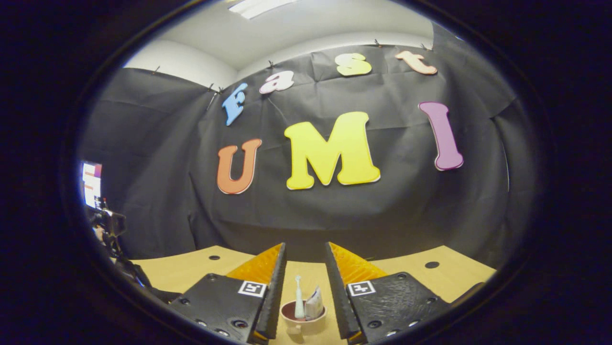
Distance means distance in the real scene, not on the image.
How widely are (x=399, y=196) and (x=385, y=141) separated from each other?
23.3cm

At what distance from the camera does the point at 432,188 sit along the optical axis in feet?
1.338

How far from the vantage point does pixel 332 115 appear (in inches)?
23.72

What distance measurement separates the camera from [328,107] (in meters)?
0.618

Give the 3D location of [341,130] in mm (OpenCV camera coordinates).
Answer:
(132, -209, 573)

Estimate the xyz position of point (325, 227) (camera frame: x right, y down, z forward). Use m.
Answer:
(0.063, 0.207, 0.520)

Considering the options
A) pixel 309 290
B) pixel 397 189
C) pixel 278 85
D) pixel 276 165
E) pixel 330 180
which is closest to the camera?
pixel 309 290

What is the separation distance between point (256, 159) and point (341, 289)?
70.4 centimetres

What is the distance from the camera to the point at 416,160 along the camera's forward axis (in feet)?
1.446

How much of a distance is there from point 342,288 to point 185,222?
3.608ft

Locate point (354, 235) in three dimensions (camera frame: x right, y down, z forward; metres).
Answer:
(0.164, 0.233, 0.492)

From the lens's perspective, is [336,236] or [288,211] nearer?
[336,236]

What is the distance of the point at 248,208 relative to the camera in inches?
25.08

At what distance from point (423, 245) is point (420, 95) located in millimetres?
728

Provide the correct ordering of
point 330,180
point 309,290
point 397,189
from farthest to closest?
point 330,180
point 397,189
point 309,290

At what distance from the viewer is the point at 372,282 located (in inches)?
2.45

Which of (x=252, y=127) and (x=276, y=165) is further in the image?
(x=252, y=127)

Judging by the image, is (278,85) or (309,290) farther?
(278,85)

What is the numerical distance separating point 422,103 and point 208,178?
117.9 centimetres

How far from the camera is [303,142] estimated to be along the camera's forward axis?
0.621 metres

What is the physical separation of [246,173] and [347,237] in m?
0.549

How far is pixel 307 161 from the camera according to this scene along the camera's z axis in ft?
1.982

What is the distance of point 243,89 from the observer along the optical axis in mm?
885
